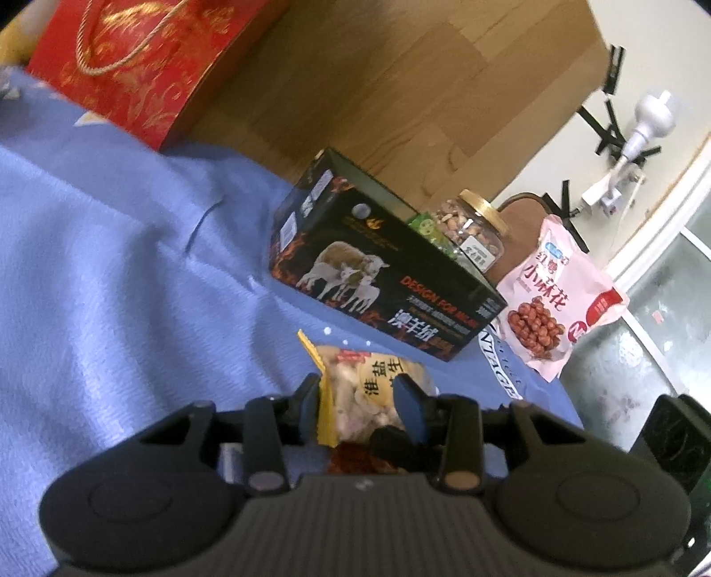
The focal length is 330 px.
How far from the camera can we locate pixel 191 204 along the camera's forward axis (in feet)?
0.649

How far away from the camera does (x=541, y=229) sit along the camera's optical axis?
0.502 metres

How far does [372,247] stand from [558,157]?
1.446ft

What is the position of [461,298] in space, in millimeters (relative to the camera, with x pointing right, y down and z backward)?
(82, -5, -268)

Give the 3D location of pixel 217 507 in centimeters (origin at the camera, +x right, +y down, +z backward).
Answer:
(-2.7, 3.7, -4.9)

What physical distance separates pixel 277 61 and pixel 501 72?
28.8 centimetres

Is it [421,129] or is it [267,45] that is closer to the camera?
[267,45]

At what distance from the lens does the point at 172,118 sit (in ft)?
0.692

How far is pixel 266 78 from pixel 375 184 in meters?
0.188

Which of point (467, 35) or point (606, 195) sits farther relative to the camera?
point (606, 195)

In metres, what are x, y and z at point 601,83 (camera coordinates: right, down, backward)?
(0.398, -0.372, -0.348)

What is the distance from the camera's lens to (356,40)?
0.294m

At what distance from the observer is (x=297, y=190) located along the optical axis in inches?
10.45

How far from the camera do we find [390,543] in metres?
0.043

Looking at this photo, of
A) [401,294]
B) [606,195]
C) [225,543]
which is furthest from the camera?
[606,195]

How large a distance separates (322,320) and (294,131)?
0.900 ft

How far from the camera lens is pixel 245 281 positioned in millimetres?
187

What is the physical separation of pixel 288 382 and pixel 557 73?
1.727ft

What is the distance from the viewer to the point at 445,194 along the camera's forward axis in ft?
1.518

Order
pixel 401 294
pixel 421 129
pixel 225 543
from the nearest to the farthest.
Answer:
pixel 225 543 → pixel 401 294 → pixel 421 129

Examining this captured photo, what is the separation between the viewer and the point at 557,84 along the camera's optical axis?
1.137 ft

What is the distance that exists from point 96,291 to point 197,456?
0.097 metres

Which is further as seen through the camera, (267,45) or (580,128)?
(580,128)
